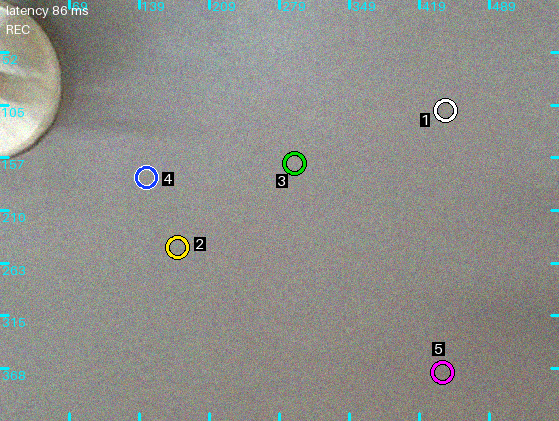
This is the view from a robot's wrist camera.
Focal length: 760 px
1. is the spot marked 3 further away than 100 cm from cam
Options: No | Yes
No
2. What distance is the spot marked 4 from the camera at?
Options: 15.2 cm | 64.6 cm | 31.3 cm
64.6 cm
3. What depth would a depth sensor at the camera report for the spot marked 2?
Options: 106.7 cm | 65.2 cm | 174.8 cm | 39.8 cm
65.2 cm
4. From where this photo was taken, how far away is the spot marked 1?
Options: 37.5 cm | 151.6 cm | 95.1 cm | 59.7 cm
59.7 cm
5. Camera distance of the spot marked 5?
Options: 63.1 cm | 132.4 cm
63.1 cm
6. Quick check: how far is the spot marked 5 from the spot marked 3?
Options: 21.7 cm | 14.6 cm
21.7 cm
